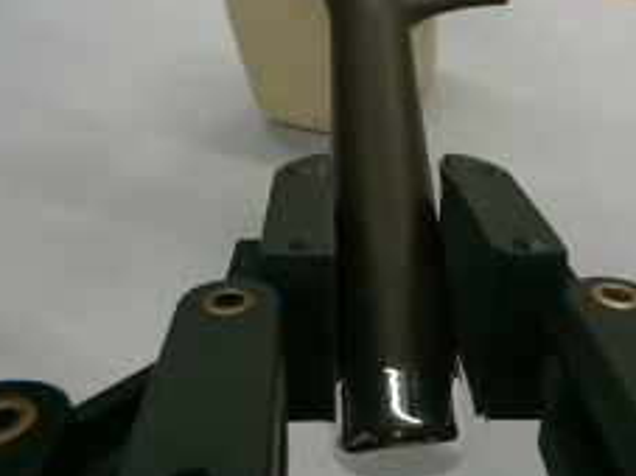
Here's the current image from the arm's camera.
What's the length of the vector from the surface at (354, 407) to the surface at (480, 267) (inches)? Answer in JSON.
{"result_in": 1.0}
What's the length of the vector from the surface at (508, 133) to the surface at (318, 4) (inches)? Answer in JSON.
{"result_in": 4.4}
What's the length of the vector from the surface at (93, 261) to the surface at (264, 155) (inches)? Answer in JSON.
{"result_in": 3.8}
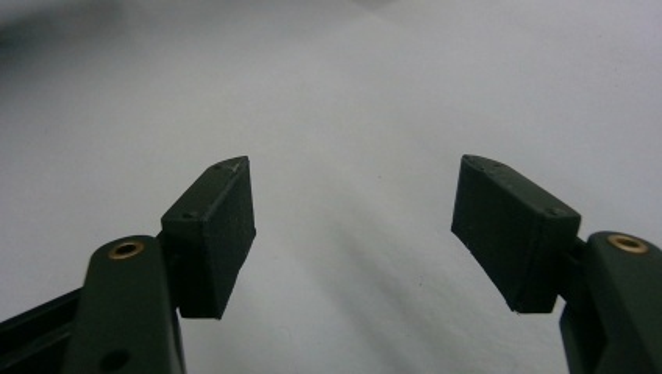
What's the length of the vector from the surface at (341, 153) to the surface at (39, 332) (inches)? Answer in JSON.
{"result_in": 5.8}
What's the length of the vector from the surface at (83, 159) to the surface at (270, 134) (inches)? Answer in JSON.
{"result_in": 4.4}
What's the length of the vector from the surface at (467, 181) to the surface at (484, 243) (inches)? Answer in JSON.
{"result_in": 0.7}
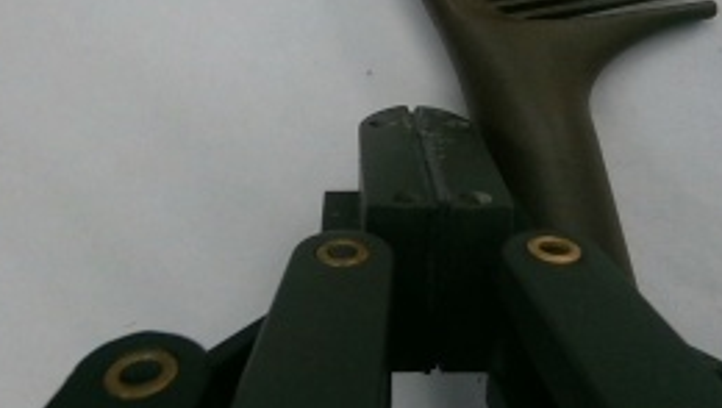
What's the length of the vector from the surface at (492, 109) to the surface at (65, 323) (inches)? Answer in JSON.
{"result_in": 3.7}
What's the length of the vector from the surface at (481, 256) to the surface at (665, 76) (inches)? Answer in JSON.
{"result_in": 2.1}
What's the length of the vector from the surface at (581, 295) to the surface at (137, 43) (inches)? Answer in JSON.
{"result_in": 4.2}
